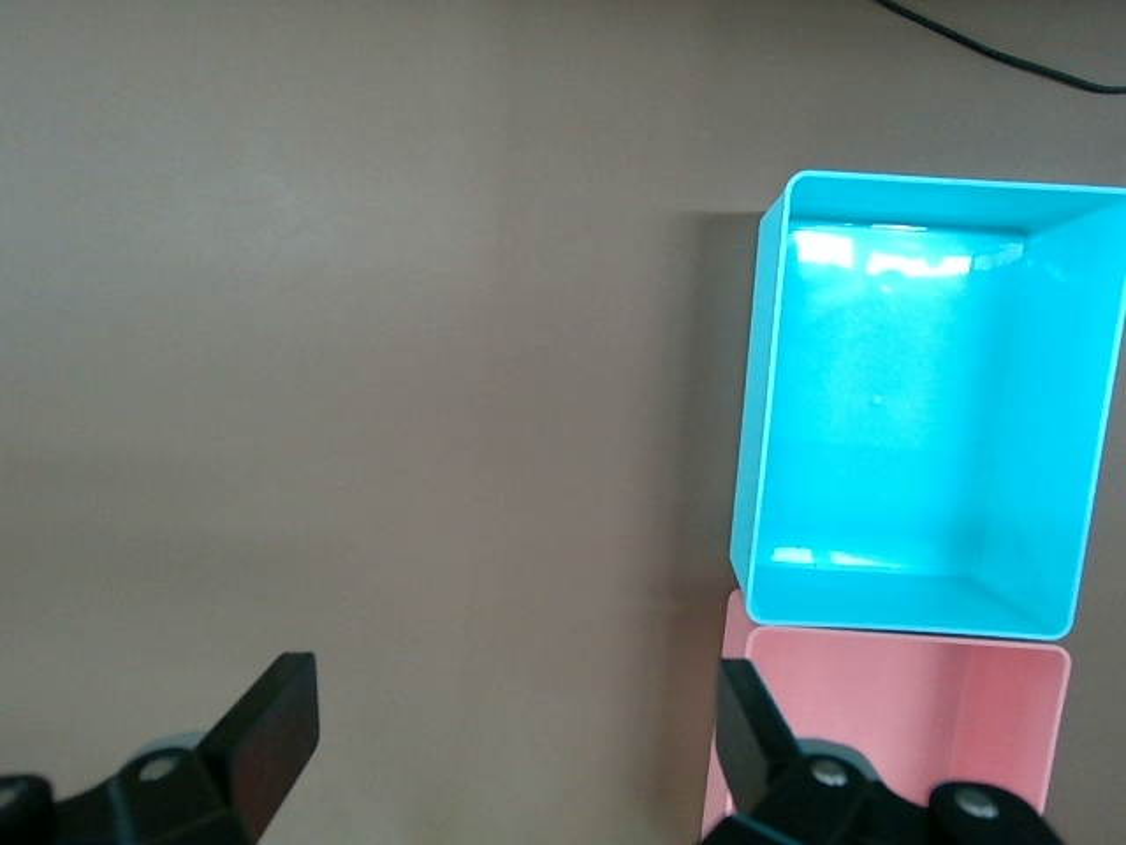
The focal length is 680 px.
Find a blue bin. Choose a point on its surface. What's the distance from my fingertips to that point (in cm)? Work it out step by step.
Where the fingertips would meet: pixel (522, 673), depth ≈ 16.4 cm
Blue bin: pixel (936, 321), depth ≈ 56.6 cm
Ahead = object depth - fingertip depth = 56.6 - 16.4 = 40.2 cm
Right of the fingertips ≈ 32.0 cm
Down from the fingertips ≈ -14.7 cm
Distance = √(ahead² + right² + down²) = √(40.2² + 32.0² + (-14.7)²) = 53.4 cm
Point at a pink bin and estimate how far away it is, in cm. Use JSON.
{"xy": [936, 708], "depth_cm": 61.0}
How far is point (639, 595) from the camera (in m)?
0.602
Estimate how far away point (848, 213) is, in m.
0.533
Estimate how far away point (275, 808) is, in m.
0.129
